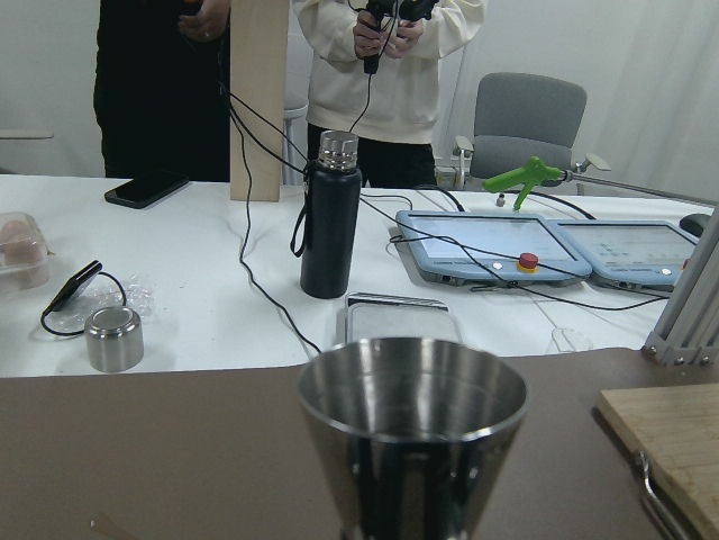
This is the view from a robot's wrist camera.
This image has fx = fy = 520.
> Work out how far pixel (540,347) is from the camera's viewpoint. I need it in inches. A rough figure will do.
28 in.
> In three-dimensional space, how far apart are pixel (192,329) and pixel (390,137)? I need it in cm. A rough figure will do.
89 cm.
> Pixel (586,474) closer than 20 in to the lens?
Yes.
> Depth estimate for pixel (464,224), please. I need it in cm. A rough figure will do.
96 cm.
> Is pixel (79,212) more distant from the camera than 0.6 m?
Yes.
